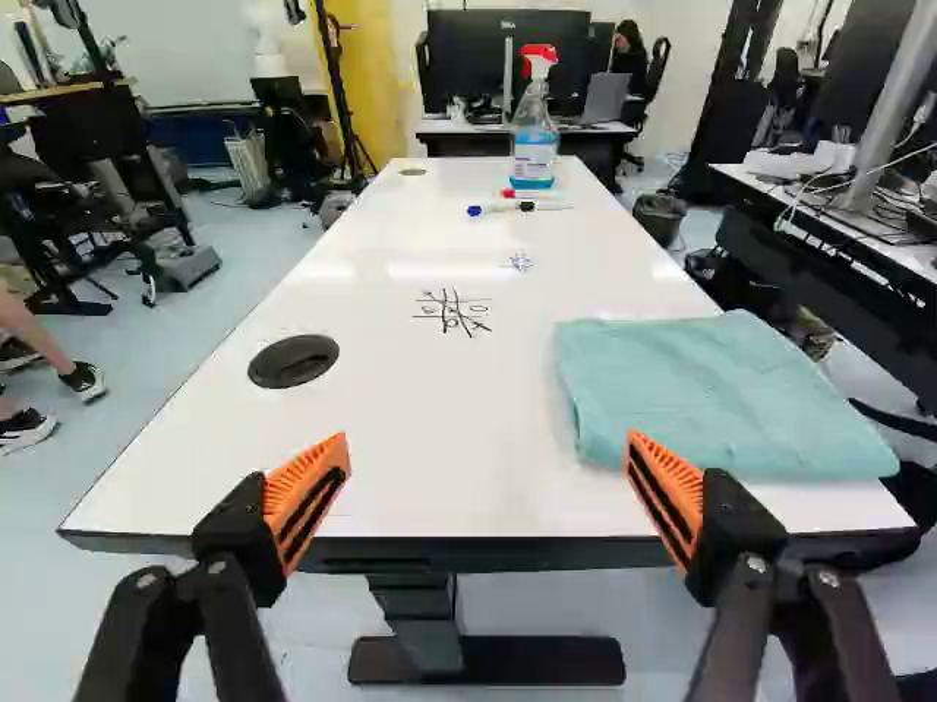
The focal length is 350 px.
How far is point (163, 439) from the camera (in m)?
0.292
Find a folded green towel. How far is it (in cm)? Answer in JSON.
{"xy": [703, 386], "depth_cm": 31.1}
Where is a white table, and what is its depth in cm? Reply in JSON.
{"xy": [426, 424], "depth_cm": 30.3}
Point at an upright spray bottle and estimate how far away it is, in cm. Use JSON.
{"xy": [535, 154], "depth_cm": 79.8}
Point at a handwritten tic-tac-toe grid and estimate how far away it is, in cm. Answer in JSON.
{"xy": [451, 310], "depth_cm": 44.6}
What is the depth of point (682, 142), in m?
3.758
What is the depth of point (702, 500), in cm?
11.9
